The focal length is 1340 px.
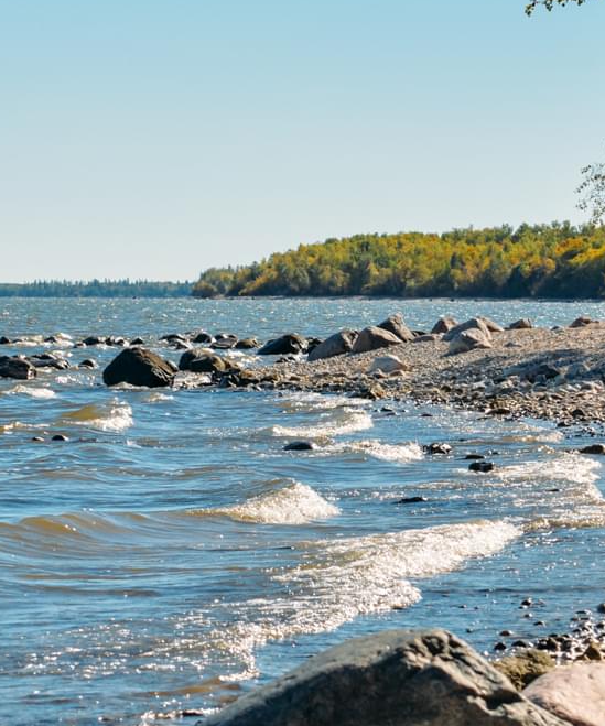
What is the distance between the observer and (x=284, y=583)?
1250cm

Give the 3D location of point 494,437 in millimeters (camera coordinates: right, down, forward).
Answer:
(3622, 1417, 25285)

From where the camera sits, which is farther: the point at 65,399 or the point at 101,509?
the point at 65,399

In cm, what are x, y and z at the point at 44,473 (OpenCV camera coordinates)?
(-409, 175, 2124)

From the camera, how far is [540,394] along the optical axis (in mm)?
32937

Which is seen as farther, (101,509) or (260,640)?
(101,509)

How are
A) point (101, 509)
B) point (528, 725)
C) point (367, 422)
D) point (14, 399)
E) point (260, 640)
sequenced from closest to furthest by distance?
point (528, 725) → point (260, 640) → point (101, 509) → point (367, 422) → point (14, 399)

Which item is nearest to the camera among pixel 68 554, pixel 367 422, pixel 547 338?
pixel 68 554

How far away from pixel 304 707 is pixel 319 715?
0.26ft

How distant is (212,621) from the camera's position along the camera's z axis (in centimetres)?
1099

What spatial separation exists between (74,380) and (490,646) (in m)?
35.6

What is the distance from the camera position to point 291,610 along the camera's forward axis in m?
11.3

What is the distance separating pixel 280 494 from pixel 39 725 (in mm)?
9751

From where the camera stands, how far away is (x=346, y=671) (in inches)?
249

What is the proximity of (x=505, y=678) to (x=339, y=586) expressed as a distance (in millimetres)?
5839

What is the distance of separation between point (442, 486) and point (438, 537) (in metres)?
4.44

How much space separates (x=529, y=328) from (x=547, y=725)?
148 feet

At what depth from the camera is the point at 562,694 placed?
6988 mm

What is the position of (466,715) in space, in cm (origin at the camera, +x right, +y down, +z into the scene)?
(77, 165, 618)

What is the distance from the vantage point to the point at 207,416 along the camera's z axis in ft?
104

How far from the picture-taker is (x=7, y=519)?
1640cm

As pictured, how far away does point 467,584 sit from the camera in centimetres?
1249

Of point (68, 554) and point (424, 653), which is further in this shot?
point (68, 554)
